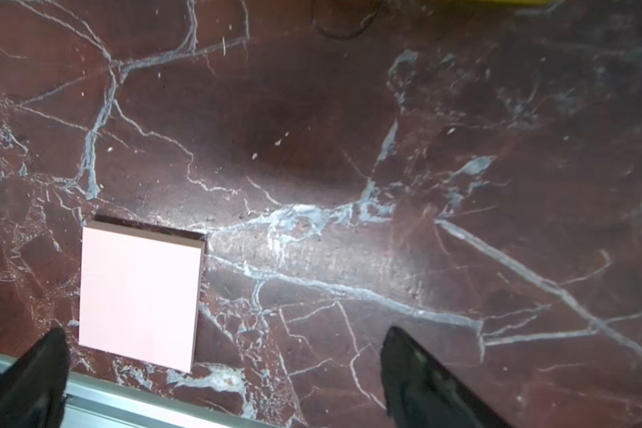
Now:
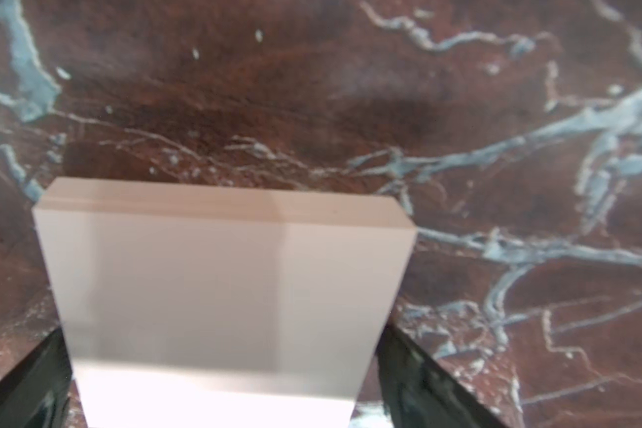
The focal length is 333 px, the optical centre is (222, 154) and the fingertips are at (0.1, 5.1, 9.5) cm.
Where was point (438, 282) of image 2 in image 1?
[229, 285]
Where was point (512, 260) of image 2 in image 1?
[256, 277]
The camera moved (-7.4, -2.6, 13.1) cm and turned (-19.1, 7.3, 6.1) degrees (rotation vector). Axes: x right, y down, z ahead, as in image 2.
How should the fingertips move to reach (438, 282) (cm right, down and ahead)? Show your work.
Same point in image 1: (229, 285)
Lens distortion: small
Corrected for the turn = (229, 285) rotated by (19.1, -7.3, -6.1) degrees = (194, 169)
Shift in x = 194 - 438 = -244 px
Pixels from centre = 194 - 222 = -28 px
Depth = (focal length * move right - pixels from centre * move ahead) / shift = (333 * (-7.4) - (-28) * 13.1) / (-244) = (-2464.2 - (-366.8)) / (-244) = -2097.4 / (-244) = 8.6 cm
Right of the camera ~ 5.6 cm
Down from the camera ~ 3.1 cm
From the fingertips = (right, down, depth) - fingertips = (5.6, 3.1, 8.6) - (0.1, 5.1, 9.5) = (5.5, -2.0, -0.9) cm
Would the fingertips close on that exact spot? no
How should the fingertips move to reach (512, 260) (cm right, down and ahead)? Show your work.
Same point in image 1: (256, 277)
Lens distortion: small
Corrected for the turn = (256, 277) rotated by (19.1, -7.3, -6.1) degrees = (219, 159)
Shift in x = 219 - 512 = -293 px
Pixels from centre = 219 - 222 = -3 px
Depth = (focal length * move right - pixels from centre * move ahead) / shift = (333 * (-7.4) - (-3) * 13.1) / (-293) = (-2464.2 - (-39.3)) / (-293) = -2424.9 / (-293) = 8.3 cm
Right of the camera = (x - centre x) * depth / focal length = (512 - 222) * 8.3 / 333 = 7.2 cm
Down from the camera = (y - centre y) * depth / focal length = (260 - 154) * 8.3 / 333 = 2.6 cm
From the fingertips = (right, down, depth) - fingertips = (7.2, 2.6, 8.3) - (0.1, 5.1, 9.5) = (7.1, -2.5, -1.2) cm
Would the fingertips close on that exact spot? no
